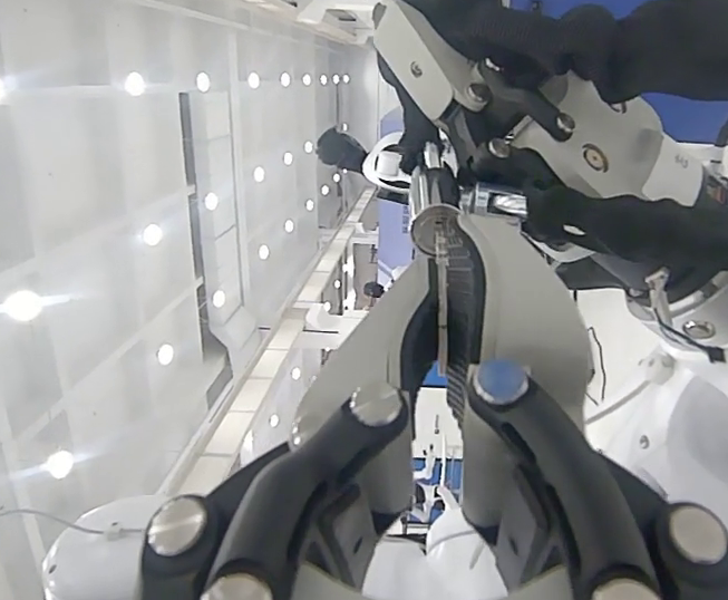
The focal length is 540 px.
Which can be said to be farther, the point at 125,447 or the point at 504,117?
the point at 125,447

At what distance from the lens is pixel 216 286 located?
6903 mm

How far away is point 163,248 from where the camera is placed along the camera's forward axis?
20.633ft

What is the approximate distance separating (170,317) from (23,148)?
2.276 meters

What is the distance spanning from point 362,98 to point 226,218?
268.6 cm

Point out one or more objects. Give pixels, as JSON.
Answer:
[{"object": "key", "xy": [443, 320]}]

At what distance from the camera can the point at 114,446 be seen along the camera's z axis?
582.0cm

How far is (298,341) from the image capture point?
23.497 feet

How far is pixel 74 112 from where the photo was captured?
17.524ft

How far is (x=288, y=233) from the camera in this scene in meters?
7.840

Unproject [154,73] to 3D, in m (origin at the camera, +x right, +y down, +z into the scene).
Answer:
(-2.402, -2.622, 6.242)

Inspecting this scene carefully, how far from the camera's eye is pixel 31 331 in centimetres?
505.0

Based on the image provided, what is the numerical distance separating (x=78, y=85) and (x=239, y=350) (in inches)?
138.49

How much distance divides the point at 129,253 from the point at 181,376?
1.557 meters

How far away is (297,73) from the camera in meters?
7.746

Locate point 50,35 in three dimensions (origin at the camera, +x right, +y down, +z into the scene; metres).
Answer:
(-2.998, -2.534, 5.156)
